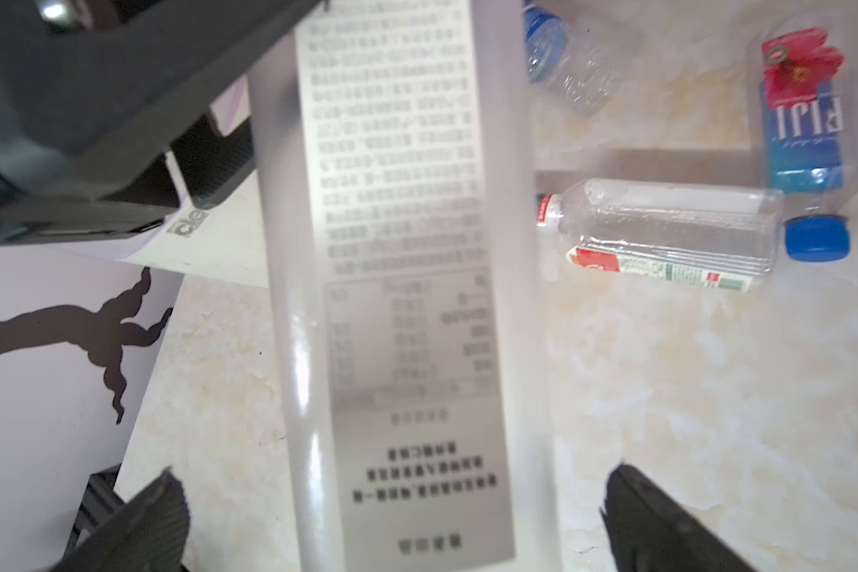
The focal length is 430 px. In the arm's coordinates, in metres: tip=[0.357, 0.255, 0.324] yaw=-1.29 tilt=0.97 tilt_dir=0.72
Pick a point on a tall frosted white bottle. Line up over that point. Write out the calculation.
Tall frosted white bottle: pixel (388, 105)
Where the gripper would land: (389, 491)
Error right in the picture ≈ 0.021 m
Error up in the picture ≈ 0.065 m
Picture right, in the arm's axes = (cos(yaw), sin(yaw)) = (cos(-1.29), sin(-1.29)) = (0.277, -0.961)
Picture up, in the arm's axes = (-sin(yaw), cos(yaw)) = (0.961, 0.277)
Move = error right × picture right + error up × picture up = 0.021 × (0.277, -0.961) + 0.065 × (0.961, 0.277) = (0.068, -0.002) m
Target = tip + move = (0.357, 0.255) + (0.068, -0.002) = (0.425, 0.253) m
Distance to move = √(0.068² + (-0.002)²) = 0.068 m
Lined up already (within 0.02 m)? 0.068 ≥ 0.02, so no
